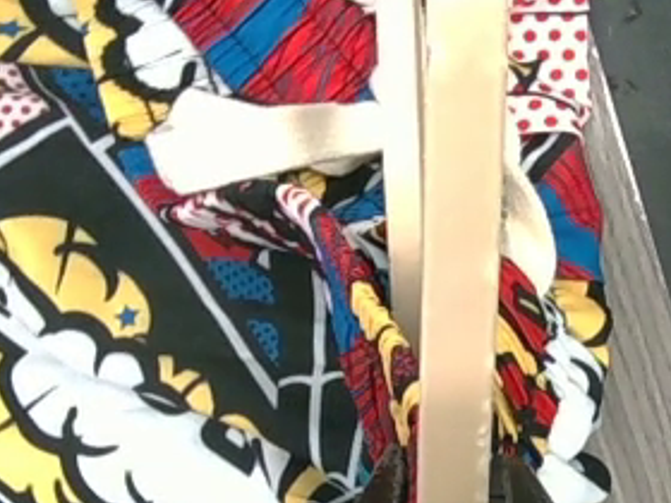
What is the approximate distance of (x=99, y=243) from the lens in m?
0.276

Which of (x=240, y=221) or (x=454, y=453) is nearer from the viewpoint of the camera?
(x=454, y=453)

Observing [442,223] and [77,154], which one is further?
[77,154]

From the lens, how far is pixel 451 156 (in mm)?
84

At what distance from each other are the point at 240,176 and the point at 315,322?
44 mm

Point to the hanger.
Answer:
[463,137]

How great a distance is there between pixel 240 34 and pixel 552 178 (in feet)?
0.299

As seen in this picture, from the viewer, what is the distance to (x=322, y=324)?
0.258m

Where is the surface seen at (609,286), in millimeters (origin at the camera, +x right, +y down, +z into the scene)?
(76, 9, 255)

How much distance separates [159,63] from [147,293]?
6.2 centimetres

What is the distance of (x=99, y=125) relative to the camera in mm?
274

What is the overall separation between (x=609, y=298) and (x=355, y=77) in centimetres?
9.1

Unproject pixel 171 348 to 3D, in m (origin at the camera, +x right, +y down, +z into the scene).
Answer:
(-0.045, 0.028, 0.272)

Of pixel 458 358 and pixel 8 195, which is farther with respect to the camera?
pixel 8 195

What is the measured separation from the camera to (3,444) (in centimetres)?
28.4

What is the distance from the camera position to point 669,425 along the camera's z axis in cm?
25.3

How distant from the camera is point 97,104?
275 mm

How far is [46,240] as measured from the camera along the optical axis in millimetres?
278
